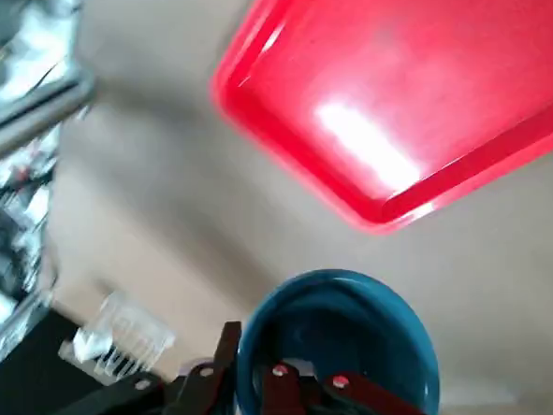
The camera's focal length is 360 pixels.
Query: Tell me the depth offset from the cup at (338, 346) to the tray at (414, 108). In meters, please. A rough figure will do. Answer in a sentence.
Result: Depth difference is 0.17 m.
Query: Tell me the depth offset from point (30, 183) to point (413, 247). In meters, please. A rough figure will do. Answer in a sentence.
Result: Depth difference is -0.27 m.
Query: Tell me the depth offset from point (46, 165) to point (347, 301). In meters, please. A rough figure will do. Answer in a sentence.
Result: Depth difference is -0.52 m.
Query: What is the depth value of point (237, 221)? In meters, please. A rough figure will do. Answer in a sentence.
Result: It's roughly 0.57 m from the lens.
